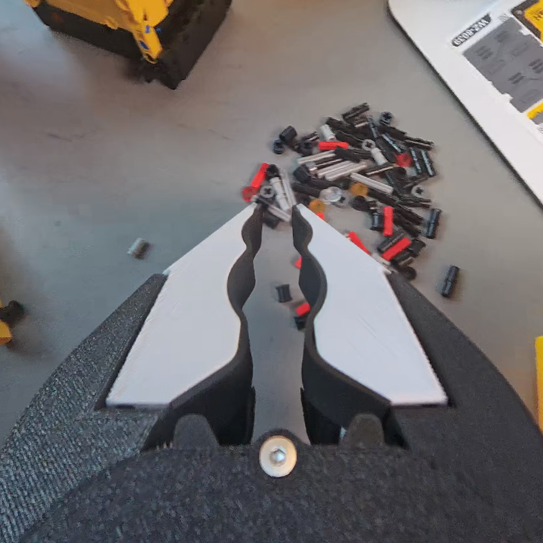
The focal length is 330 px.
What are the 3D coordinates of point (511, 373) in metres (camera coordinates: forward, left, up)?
(0.159, -0.114, -0.047)

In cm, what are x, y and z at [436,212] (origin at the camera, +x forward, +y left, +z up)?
(16.9, -8.7, 3.2)

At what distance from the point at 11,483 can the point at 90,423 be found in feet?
0.039

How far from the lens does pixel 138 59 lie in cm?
19.7

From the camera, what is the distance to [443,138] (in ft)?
0.598

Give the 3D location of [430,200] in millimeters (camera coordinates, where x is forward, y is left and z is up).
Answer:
(170, -84, 39)

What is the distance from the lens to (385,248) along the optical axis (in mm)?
168

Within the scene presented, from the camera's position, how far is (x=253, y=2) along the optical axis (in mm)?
205

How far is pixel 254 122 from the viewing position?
0.621ft

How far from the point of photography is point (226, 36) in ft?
0.660

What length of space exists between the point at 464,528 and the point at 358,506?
0.014 metres

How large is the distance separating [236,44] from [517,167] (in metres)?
0.182

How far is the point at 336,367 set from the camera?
0.071m

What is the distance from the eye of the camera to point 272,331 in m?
0.168

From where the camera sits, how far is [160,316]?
0.274 feet
